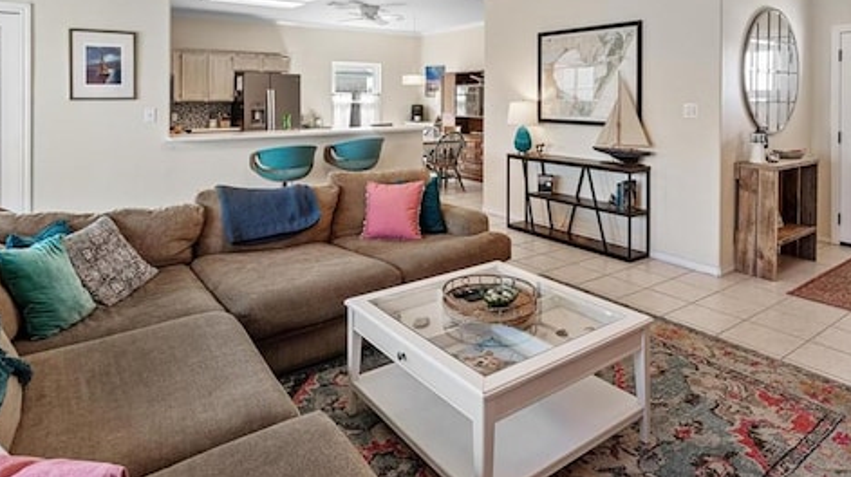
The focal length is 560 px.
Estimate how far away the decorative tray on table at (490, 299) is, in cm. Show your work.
Edges: (441, 292), (538, 304)
Real size ≈ 39.7 cm
Size in pixels = sqrt((538 - 441)^2 + (304 - 292)^2) = 98 px
Distance = focal length * real size / size in pixels = 560 * 39.7 / 98 = 226.9 cm
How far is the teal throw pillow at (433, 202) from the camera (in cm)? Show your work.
Edges: (430, 177), (438, 234)
Real size ≈ 39.5 cm
Size in pixels = sqrt((438 - 430)^2 + (234 - 177)^2) = 58 px
Distance = focal length * real size / size in pixels = 560 * 39.5 / 58 = 381.4 cm
